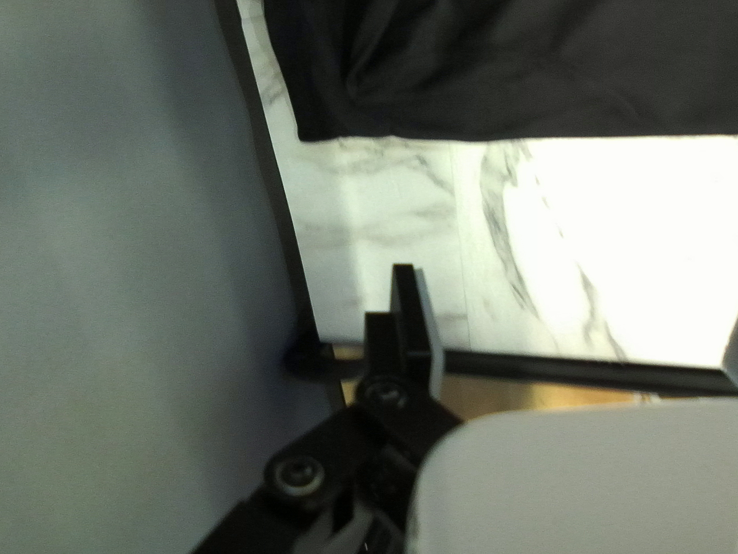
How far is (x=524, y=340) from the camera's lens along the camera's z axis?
494 millimetres

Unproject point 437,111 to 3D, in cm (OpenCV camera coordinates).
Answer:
(5.1, -12.2, 41.5)

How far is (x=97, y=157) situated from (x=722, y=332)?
1.530ft

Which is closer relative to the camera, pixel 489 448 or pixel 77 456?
pixel 489 448

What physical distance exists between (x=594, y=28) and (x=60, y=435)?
0.422m

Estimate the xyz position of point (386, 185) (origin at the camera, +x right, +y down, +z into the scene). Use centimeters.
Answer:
(1.4, -7.6, 46.8)

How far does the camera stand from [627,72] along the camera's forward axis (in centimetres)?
36.6

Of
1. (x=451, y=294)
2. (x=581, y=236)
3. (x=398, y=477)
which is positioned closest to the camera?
(x=398, y=477)

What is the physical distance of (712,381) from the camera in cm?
45.7

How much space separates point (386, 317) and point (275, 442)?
0.458 m

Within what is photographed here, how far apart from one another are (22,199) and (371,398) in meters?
0.296

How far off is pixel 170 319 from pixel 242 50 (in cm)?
22.8

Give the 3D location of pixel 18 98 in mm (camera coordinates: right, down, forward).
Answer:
(-198, -101, 307)

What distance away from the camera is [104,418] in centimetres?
36.3

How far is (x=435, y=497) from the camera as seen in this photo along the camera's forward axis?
6.9cm

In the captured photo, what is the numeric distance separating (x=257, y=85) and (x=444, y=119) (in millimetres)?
162

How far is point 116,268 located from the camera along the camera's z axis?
1.217 ft

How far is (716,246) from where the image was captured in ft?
1.318

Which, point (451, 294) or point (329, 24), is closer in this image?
point (329, 24)

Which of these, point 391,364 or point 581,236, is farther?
point 581,236

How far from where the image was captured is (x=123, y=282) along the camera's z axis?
37.6 cm

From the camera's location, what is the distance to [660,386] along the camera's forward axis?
18.05 inches

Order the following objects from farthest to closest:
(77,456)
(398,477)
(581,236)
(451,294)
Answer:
(451,294)
(581,236)
(77,456)
(398,477)
